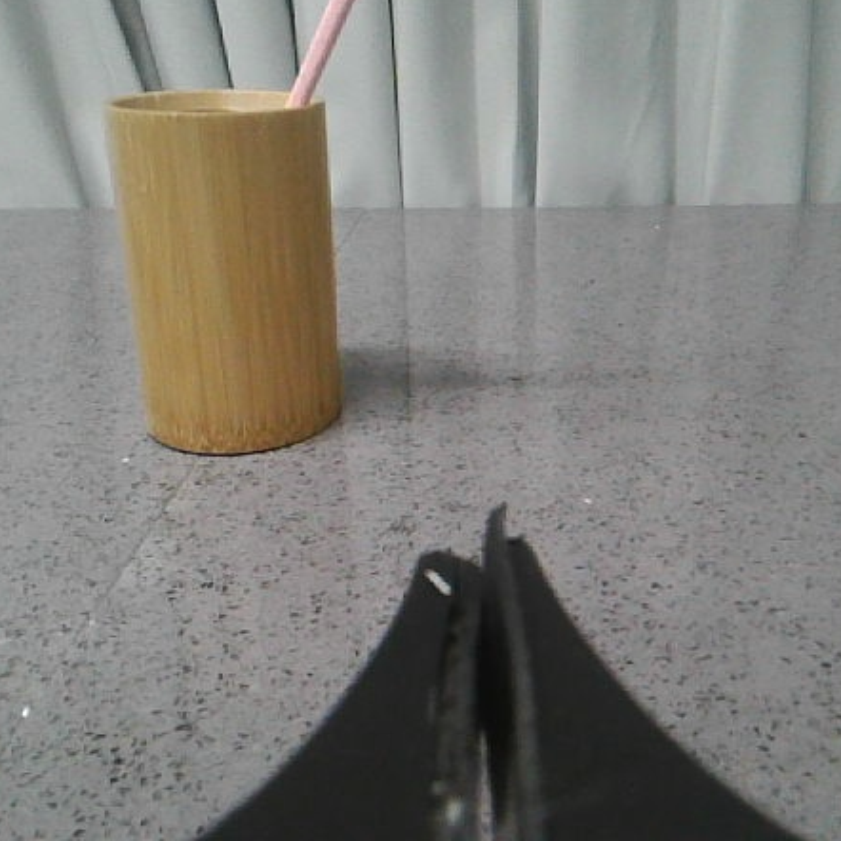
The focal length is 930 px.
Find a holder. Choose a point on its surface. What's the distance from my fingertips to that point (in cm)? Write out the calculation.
Where the fingertips would meet: at (484, 619), depth ≈ 11.7 cm
Holder: at (231, 267), depth ≈ 33.7 cm
Ahead = object depth - fingertip depth = 33.7 - 11.7 = 22.0 cm
Right of the fingertips ≈ -8.5 cm
Down from the fingertips ≈ -6.6 cm
Total distance = sqrt(ahead^2 + right^2 + down^2) = sqrt(22.0^2 + (-8.5)^2 + (-6.6)^2) = 24.5 cm
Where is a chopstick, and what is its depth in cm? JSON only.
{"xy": [337, 12], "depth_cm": 32.8}
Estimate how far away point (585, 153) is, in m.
0.74
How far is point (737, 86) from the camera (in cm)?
70.8
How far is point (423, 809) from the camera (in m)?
0.06
